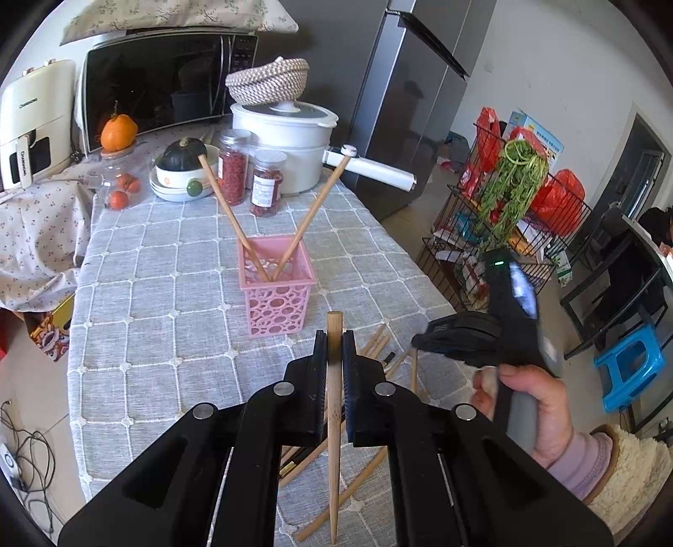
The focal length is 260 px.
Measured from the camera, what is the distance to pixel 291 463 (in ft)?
0.69

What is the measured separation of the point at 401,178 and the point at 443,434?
555 mm

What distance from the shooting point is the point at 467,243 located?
0.60 metres

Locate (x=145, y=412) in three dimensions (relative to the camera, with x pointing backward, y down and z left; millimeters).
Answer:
(-199, 152, 212)

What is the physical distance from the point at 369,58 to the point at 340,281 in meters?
0.60

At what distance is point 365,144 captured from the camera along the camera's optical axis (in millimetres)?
654

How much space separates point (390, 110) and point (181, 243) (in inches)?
24.61

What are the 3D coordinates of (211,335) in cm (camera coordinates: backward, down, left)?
(-29.5, 7.6, 15.8)

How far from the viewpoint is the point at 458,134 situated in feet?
7.47

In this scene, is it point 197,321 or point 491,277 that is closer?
point 491,277

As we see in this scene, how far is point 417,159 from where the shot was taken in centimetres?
102.2

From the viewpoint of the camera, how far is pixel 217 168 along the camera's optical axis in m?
0.44

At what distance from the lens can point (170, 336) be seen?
27.4 centimetres

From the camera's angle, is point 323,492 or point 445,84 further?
point 445,84

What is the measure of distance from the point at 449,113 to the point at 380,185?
2.043ft

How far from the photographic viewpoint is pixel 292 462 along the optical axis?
21.0 centimetres

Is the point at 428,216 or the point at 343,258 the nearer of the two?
the point at 343,258

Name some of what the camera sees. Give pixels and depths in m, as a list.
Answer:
- chopstick (335, 421): 0.119 m
- bench (139, 295): 0.296 m
- pink holder (276, 286): 0.248 m
